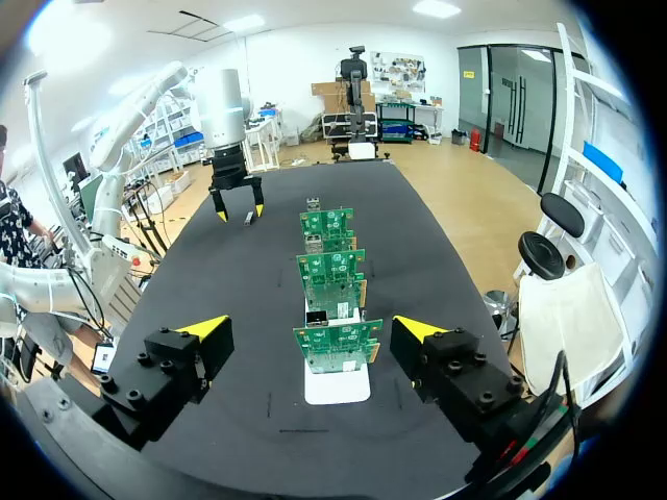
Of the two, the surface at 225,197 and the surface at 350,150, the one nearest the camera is the surface at 225,197.
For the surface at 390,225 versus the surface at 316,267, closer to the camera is the surface at 316,267.
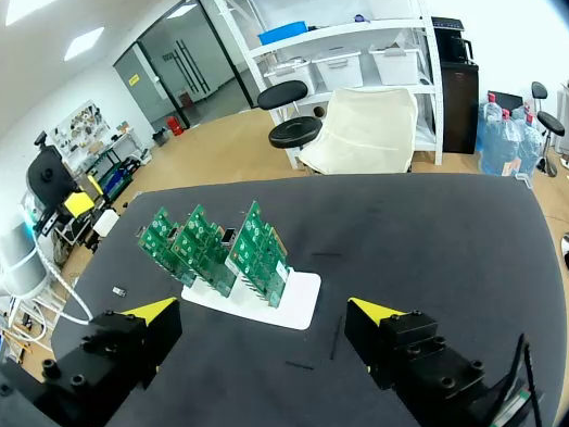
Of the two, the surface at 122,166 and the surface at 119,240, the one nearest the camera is the surface at 119,240.
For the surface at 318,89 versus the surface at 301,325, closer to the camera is the surface at 301,325.
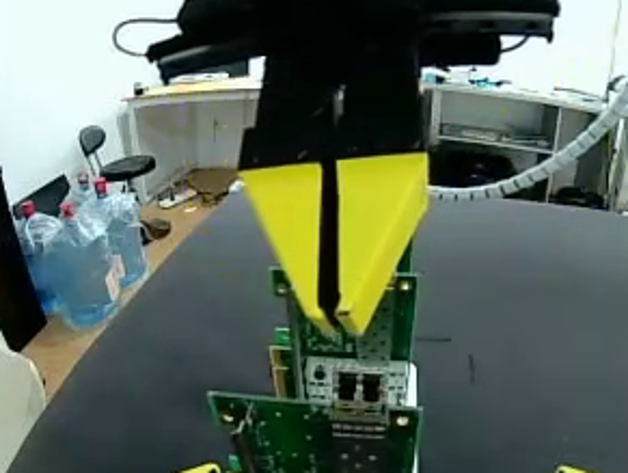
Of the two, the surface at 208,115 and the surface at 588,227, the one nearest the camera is the surface at 588,227.
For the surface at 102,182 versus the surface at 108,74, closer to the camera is the surface at 102,182.
